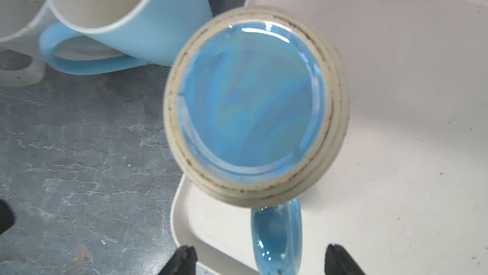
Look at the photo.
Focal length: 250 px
Of the handle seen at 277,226 and the mug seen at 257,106, the object farther from the gripper's fingertips is the mug.
the depth move for the beige plastic tray seen at 468,196 to reach the mug, relative to the camera, is closer
Best lateral move for the gripper to clear the beige plastic tray seen at 468,196: left.
